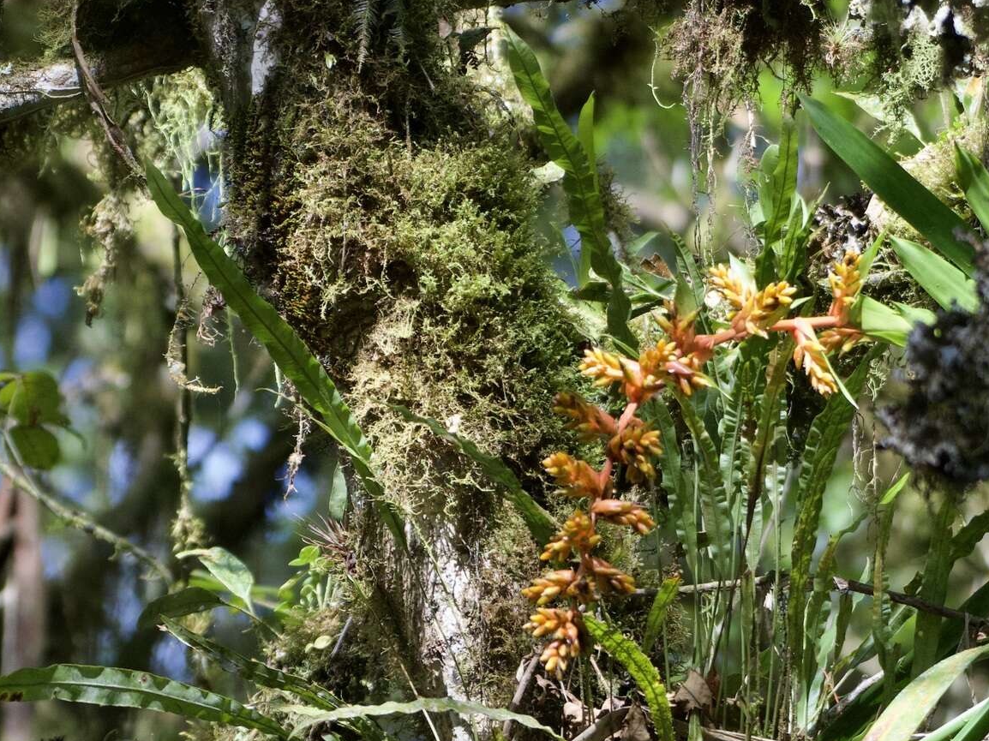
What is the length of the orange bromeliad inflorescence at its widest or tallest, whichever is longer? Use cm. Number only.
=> 35
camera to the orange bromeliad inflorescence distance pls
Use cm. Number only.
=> 142
